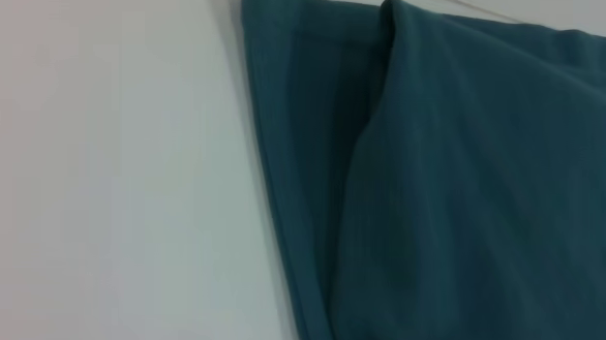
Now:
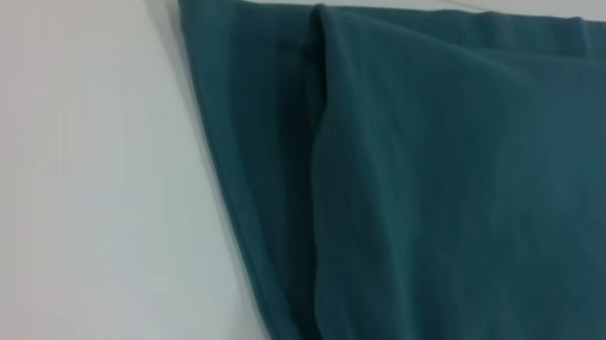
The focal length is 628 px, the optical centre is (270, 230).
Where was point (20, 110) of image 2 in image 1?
[57, 99]
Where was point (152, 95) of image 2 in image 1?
[202, 94]
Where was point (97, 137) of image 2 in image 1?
[138, 135]
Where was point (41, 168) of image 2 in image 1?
[74, 164]
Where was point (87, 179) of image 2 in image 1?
[122, 180]
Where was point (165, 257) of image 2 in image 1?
[199, 274]
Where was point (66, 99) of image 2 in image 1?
[109, 91]
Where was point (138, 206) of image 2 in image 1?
[174, 214]
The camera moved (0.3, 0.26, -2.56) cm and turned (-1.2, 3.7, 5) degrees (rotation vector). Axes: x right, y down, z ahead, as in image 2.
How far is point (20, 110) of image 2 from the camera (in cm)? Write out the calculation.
Match in image 1: (57, 99)
Lens distortion: small
Without the rotation = (57, 99) rotated by (1.2, -3.7, -5) degrees = (-2, 103)
Parallax in x = -2 - 20 = -22 px
Pixels from centre = -2 - 270 = -272 px
Depth = (focal length * move right - pixels from centre * move ahead) / parallax = (628 * 0.3 - (-272) * (-2.56)) / (-22) = (188.4 - 696.32) / (-22) = -507.92 / (-22) = 23.1 cm
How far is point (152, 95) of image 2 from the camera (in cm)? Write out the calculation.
Match in image 1: (202, 94)
Lens distortion: small
Without the rotation = (202, 94) rotated by (1.2, -3.7, -5) degrees = (148, 87)
Parallax in y = 87 - 95 = -8 px, too small to triangulate
Depth by eye ~ 25.5 cm
